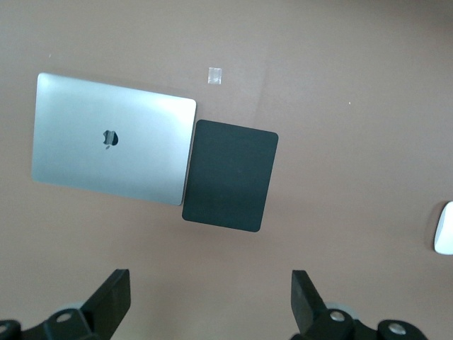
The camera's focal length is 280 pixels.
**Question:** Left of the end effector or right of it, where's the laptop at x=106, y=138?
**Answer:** Should be left.

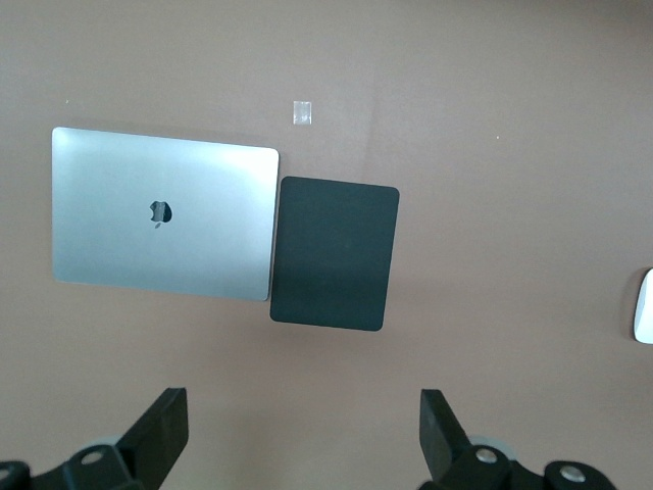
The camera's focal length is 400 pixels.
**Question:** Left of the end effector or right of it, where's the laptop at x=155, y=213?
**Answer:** Should be left.

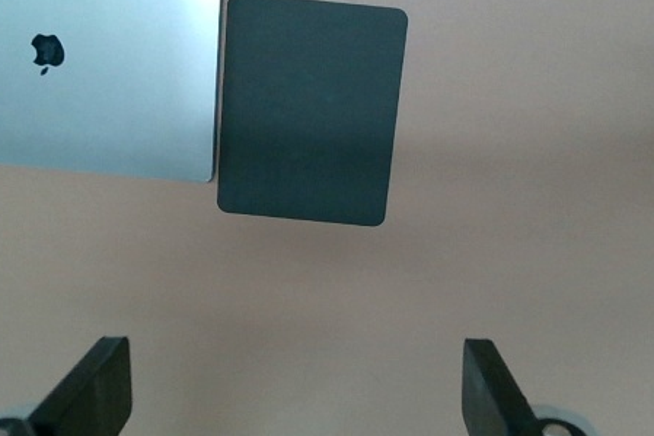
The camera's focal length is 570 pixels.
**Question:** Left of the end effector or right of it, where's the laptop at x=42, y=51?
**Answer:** Should be left.

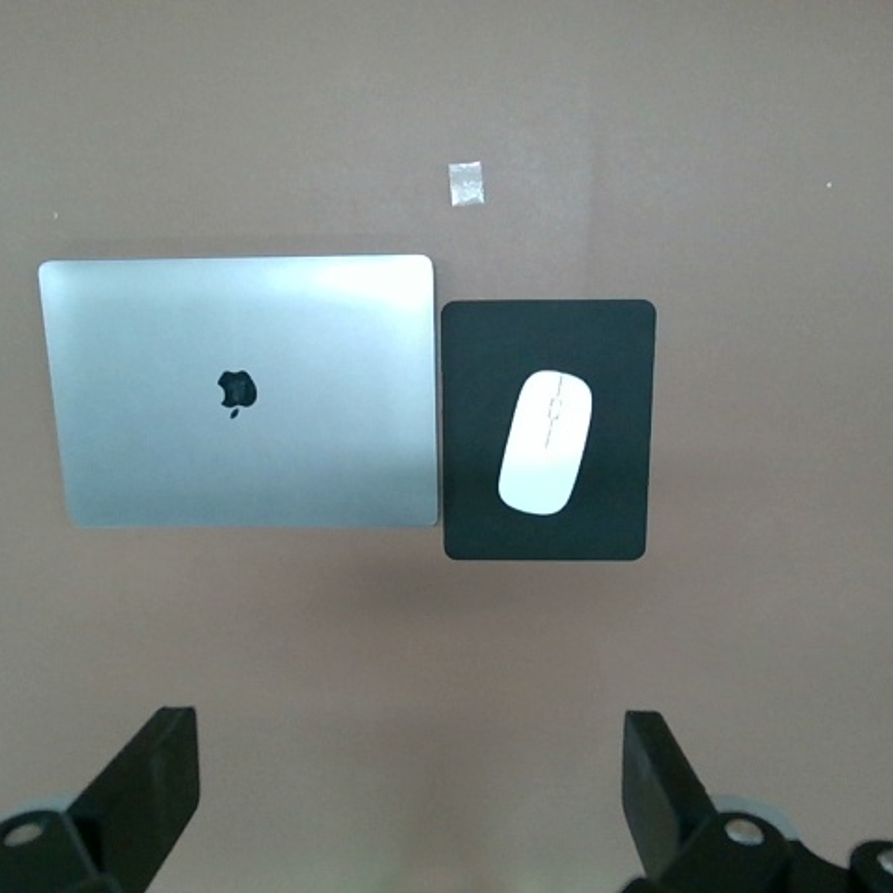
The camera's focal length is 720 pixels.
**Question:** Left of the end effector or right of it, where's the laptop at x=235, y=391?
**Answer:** Should be left.

